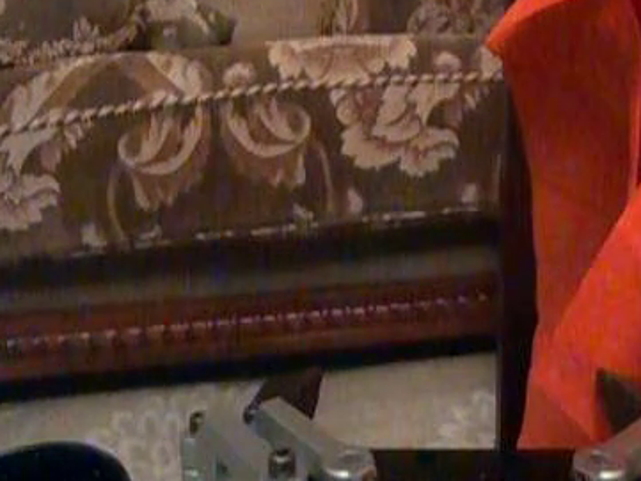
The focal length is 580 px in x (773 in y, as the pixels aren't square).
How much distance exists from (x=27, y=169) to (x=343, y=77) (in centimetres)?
47.3

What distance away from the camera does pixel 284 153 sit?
2.971 ft

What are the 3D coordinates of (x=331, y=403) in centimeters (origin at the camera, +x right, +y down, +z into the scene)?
(2.5, 22.1, 107.1)

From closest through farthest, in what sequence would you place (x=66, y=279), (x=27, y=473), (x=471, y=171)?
(x=27, y=473), (x=471, y=171), (x=66, y=279)

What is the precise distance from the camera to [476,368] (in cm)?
109.1

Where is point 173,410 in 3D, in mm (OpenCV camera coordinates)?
(-256, 228, 1116)

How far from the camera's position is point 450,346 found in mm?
1159

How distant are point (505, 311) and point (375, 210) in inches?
11.82

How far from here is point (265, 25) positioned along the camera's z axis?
167.2 centimetres

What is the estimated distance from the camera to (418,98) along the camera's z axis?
2.917 feet

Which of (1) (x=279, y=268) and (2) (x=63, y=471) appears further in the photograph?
(1) (x=279, y=268)

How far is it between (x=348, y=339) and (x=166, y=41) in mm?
687

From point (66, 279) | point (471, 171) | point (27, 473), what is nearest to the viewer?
point (27, 473)

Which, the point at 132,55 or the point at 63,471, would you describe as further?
the point at 132,55

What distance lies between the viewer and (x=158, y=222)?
0.931 m

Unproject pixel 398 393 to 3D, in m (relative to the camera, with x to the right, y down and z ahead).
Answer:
(0.148, 0.211, 1.071)

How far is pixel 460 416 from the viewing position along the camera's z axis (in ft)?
3.252

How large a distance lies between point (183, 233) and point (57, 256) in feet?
0.636

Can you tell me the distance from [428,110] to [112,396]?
2.328ft

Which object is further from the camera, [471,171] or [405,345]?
[405,345]

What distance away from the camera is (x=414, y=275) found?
1.039 meters

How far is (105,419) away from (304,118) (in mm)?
557

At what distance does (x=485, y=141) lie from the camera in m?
0.890
